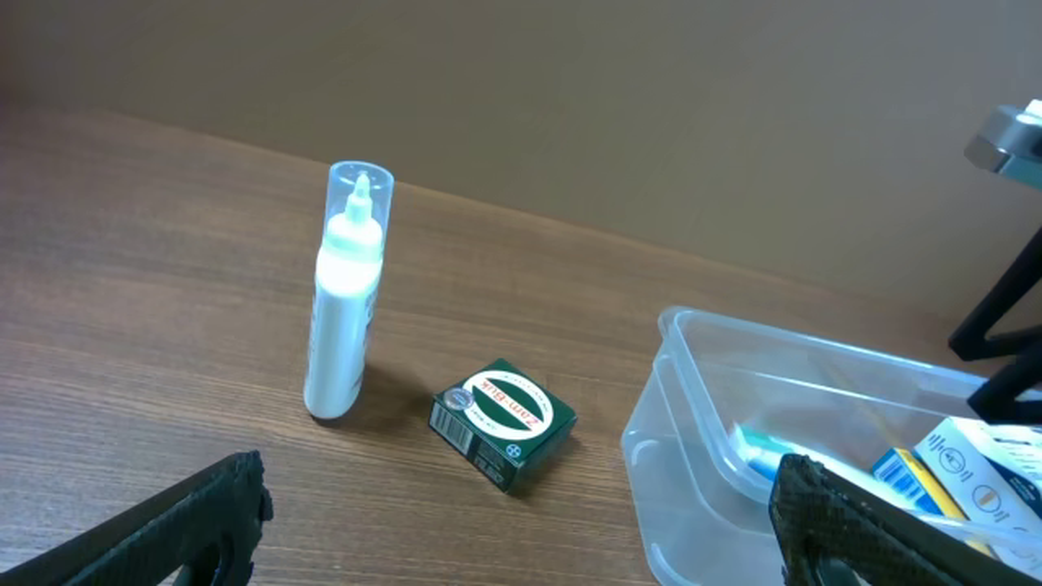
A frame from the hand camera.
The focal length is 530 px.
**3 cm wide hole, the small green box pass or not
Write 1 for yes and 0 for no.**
0

